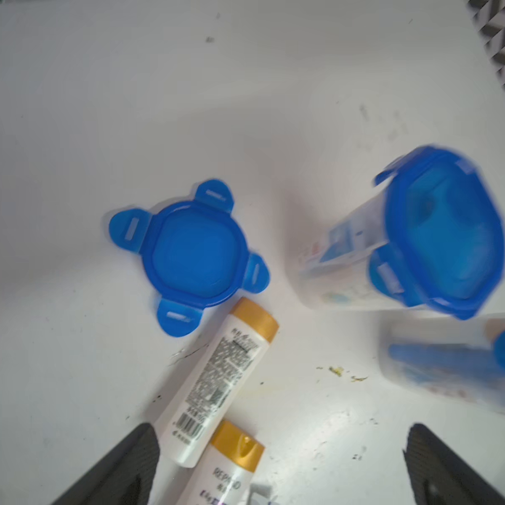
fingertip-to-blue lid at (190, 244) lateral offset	67 millimeters to the left.
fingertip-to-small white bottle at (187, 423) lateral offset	60 millimeters to the left.
